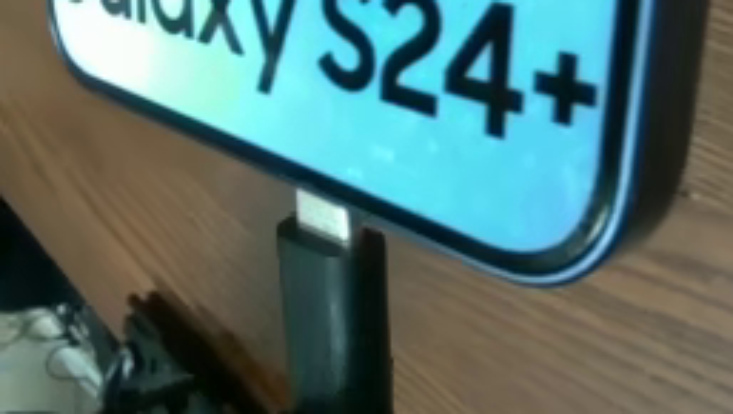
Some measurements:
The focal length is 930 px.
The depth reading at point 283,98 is 0.075 metres.
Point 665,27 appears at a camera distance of 0.052 metres.
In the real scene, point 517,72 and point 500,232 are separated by 0.011 metres, point to point.
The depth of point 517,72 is 0.058 metres.
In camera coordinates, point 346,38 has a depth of 0.068 metres.
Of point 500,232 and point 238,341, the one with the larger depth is point 238,341.
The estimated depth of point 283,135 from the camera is 0.076 metres.
